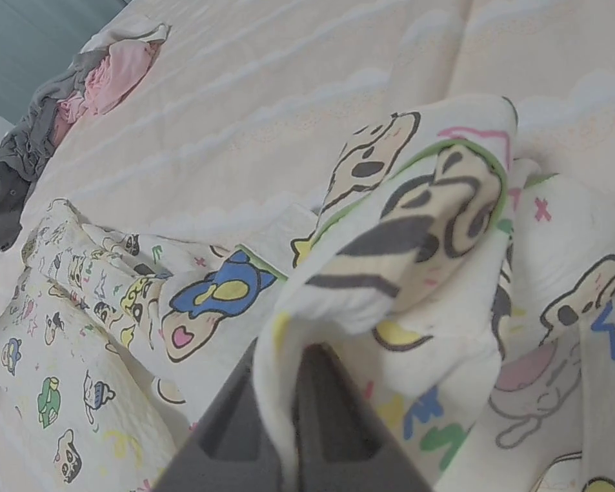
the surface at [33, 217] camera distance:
19.0 in.
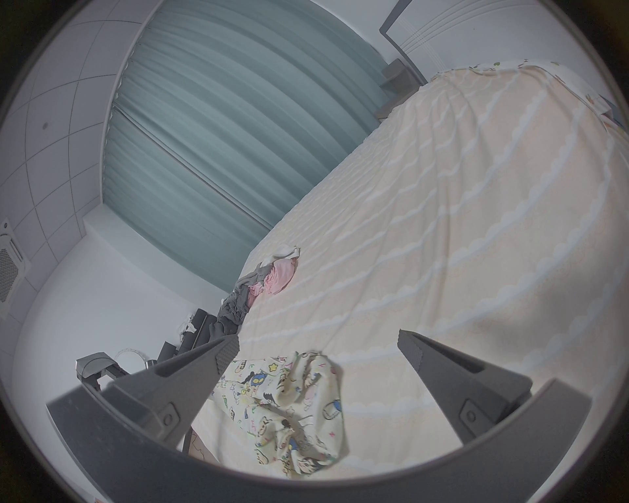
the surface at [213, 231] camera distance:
70.4 in.
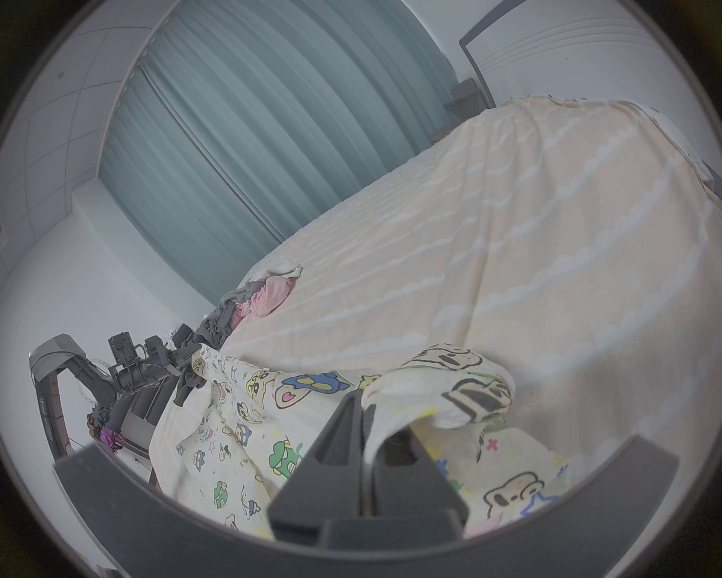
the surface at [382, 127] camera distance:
39.7 in.
